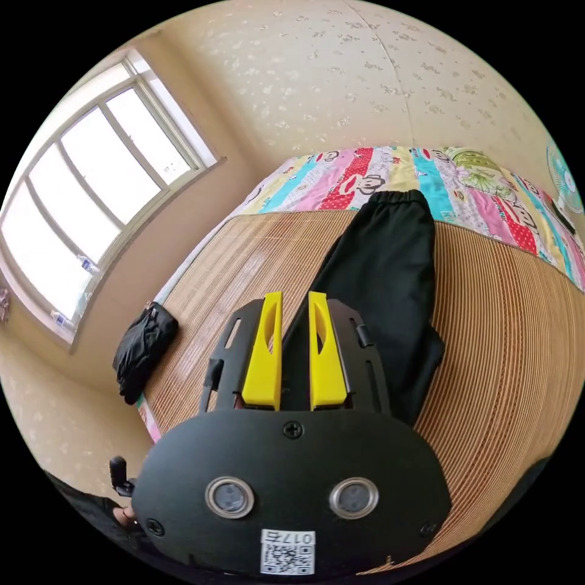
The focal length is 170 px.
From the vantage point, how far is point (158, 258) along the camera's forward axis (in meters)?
0.983

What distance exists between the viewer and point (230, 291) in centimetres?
47.7

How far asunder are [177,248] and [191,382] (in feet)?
3.611

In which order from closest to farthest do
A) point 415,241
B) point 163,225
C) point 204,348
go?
point 415,241
point 204,348
point 163,225

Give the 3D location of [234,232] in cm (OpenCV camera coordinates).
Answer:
(-25.5, -28.4, 68.1)

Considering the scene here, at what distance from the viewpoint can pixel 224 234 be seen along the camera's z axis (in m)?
0.715

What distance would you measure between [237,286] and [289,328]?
23.1 centimetres

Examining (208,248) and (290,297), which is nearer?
(290,297)

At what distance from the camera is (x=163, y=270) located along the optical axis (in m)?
1.026

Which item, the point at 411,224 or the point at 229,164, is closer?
the point at 411,224

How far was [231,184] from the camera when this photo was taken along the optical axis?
1.237m

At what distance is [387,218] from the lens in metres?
0.359

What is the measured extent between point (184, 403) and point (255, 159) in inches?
68.24

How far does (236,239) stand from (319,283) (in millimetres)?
460

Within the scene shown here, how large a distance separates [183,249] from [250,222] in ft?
2.553

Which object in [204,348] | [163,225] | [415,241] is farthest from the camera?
[163,225]

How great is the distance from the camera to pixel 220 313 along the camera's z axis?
0.448m

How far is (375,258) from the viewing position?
1.057 feet

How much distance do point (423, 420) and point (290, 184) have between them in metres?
0.985

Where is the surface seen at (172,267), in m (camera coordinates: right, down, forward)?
(-0.899, -0.227, 1.073)

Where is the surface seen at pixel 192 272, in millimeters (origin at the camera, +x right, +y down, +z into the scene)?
(-427, -110, 650)

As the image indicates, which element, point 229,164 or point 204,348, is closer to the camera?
point 204,348

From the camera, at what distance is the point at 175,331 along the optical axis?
0.471 metres
